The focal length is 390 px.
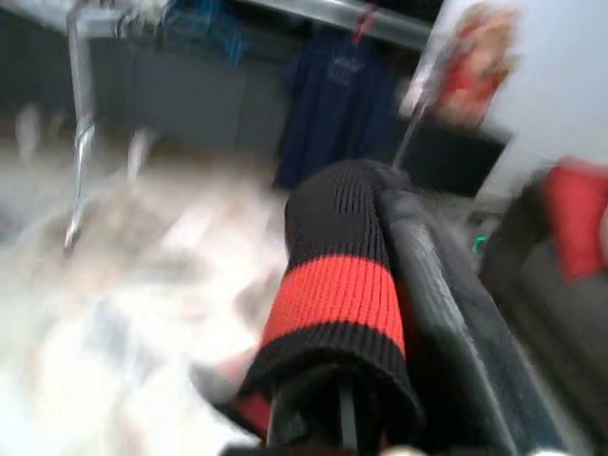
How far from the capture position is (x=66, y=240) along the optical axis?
3.853 feet

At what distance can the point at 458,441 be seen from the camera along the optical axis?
0.067m

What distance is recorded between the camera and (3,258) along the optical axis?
1.055 meters

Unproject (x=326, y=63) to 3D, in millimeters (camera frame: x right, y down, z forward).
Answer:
(68, -510, 1210)

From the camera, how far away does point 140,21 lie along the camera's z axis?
4.295 feet

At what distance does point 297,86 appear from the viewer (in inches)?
51.67

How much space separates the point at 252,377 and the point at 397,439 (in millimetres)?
30

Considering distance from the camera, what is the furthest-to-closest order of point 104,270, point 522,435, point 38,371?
1. point 104,270
2. point 38,371
3. point 522,435

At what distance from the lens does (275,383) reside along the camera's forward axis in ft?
0.235

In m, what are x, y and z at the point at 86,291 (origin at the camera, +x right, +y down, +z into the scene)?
(-0.596, 0.182, 1.043)

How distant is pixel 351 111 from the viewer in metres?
1.211

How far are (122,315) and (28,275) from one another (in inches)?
11.30

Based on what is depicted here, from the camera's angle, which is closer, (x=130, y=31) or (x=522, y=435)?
(x=522, y=435)

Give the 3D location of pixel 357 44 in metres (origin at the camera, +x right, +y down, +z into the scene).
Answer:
(0.159, -0.543, 1.152)

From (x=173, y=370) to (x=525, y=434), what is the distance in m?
0.987

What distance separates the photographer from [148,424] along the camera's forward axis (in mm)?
822

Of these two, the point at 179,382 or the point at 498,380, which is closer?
the point at 498,380

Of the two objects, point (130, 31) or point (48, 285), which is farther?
point (130, 31)

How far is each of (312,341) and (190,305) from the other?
1.101m

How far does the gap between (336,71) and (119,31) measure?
2.363 feet

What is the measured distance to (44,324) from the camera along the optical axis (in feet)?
3.057

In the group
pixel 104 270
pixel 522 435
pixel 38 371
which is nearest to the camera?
pixel 522 435
